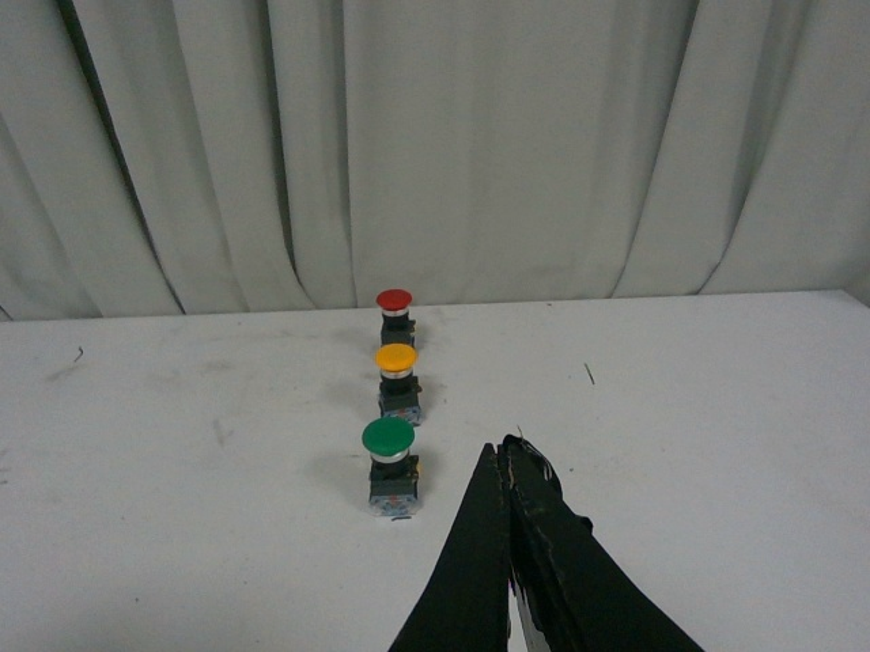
For my lab report, what is the width of the green button at <388, 435>? No need to be exact.
0.04 m
What's the distance to the yellow cap at <394, 359> from the camera position?
A: 0.84 m B: 0.27 m C: 0.47 m
C
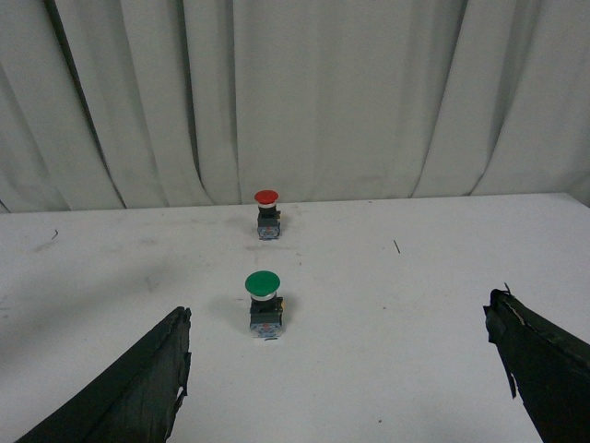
What's the distance to the red-capped button at <265, 197> from the camera position?
A: 0.27 m B: 0.06 m C: 0.58 m D: 0.12 m
C
